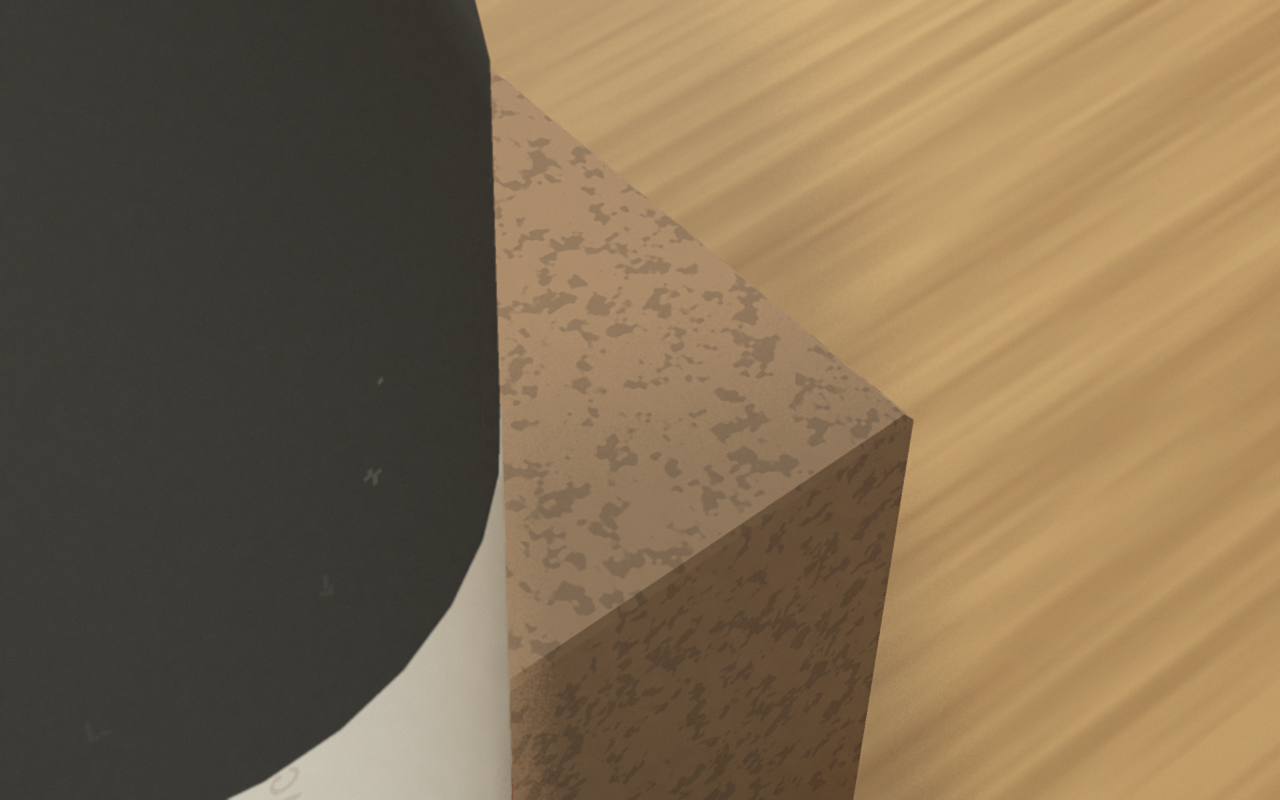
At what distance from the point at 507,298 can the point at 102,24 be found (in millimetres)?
159

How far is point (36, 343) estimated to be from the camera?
0.462ft

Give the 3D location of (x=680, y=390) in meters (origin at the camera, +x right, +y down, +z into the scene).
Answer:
(0.005, -0.001, 0.286)

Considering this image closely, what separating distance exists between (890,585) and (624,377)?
10.2cm

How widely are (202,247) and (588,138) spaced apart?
298 millimetres

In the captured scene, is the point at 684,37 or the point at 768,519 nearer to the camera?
the point at 768,519

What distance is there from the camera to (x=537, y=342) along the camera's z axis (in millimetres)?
291

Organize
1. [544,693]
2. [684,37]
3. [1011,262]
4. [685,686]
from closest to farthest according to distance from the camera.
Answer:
[544,693] → [685,686] → [1011,262] → [684,37]

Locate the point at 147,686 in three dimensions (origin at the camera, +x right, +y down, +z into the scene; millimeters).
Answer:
(-31, 18, 161)

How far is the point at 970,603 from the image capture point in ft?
1.228

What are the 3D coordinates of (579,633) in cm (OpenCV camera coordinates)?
(-0.6, 2.4, 26.3)

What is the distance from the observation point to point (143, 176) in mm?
141

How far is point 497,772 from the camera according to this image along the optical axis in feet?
0.711

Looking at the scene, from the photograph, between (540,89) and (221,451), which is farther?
(540,89)

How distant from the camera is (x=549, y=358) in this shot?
289mm

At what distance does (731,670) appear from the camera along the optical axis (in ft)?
0.960

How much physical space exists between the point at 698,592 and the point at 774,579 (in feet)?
0.046

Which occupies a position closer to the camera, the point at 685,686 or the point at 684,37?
the point at 685,686

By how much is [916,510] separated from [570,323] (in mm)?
109

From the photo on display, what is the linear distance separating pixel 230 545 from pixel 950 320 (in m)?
0.269

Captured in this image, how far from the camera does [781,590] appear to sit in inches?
11.37

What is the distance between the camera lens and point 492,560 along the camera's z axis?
19.6 centimetres

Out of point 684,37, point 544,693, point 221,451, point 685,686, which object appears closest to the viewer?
point 221,451
